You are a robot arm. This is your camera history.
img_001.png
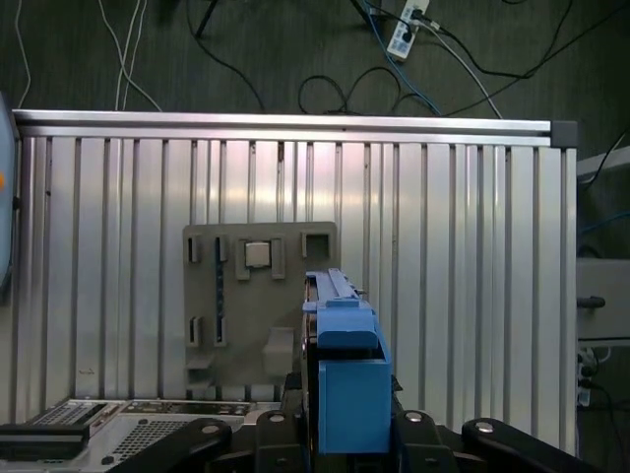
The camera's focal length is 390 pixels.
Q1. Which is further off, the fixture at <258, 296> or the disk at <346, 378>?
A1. fixture

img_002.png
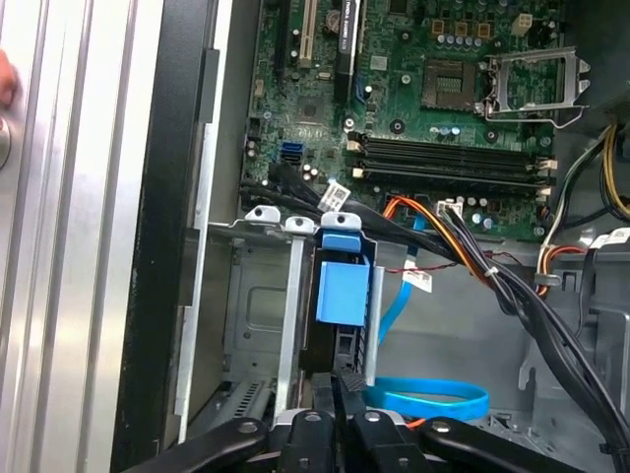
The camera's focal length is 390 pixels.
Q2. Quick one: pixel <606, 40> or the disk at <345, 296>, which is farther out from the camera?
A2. pixel <606, 40>

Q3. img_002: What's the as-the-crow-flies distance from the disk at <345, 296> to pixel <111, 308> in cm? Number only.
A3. 25.0

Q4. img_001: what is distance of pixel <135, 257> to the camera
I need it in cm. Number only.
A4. 53.3

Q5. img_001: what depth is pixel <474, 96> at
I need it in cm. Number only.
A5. 140.6

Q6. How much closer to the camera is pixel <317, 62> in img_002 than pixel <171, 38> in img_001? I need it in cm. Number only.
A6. 107.1

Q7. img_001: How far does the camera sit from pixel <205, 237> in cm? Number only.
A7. 52.5

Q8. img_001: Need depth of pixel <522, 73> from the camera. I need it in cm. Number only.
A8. 141.4

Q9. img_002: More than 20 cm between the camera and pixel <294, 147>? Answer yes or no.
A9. yes

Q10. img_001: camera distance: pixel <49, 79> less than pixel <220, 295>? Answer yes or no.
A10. no

